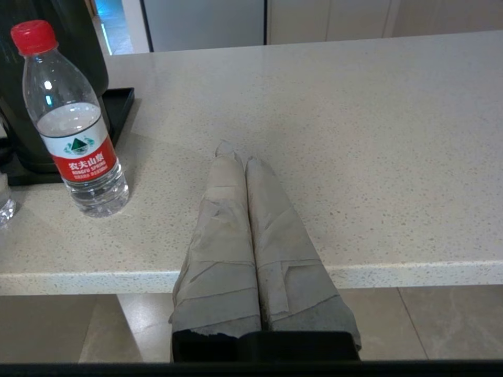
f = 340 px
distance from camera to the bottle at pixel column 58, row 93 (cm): 29.1
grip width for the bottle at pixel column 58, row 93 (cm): 6.1
